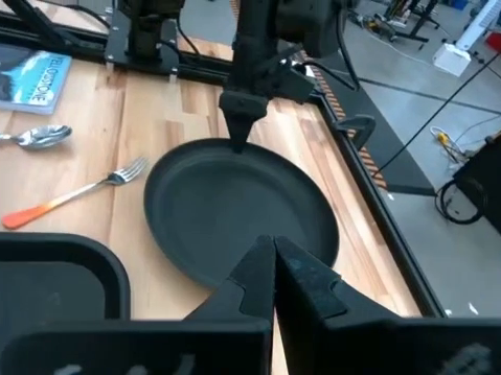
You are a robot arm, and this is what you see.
The distance from the fingertips to the spoon is 42.6 cm.
The approach-axis offset between the TCP and the fork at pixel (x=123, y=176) is 31.9 cm.
From the hand's current position, the fork is to the left.
